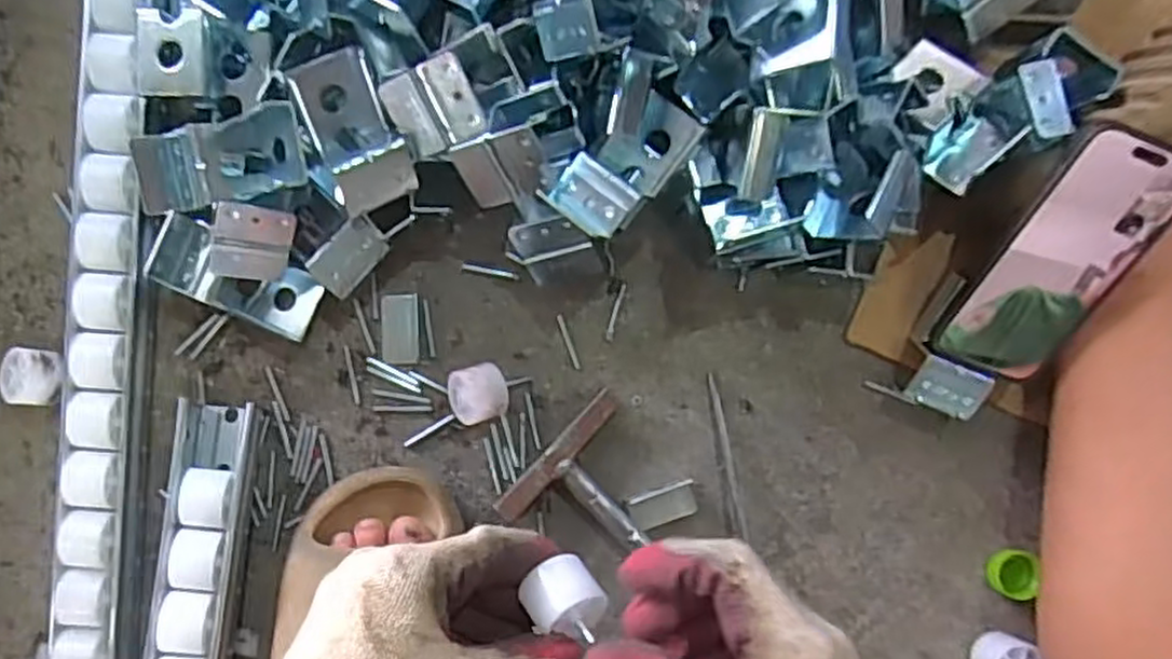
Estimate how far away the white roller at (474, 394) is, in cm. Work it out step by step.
Opposite edges: (448, 402), (507, 385)
True span ≈ 3.9 cm
Apparent span = √((507 − 448)² + (402 − 385)²) = 61 px
Focal length ≈ 790 px
Depth = focal length × true span / apparent span = 790 × 3.9 / 61 = 50.5 cm
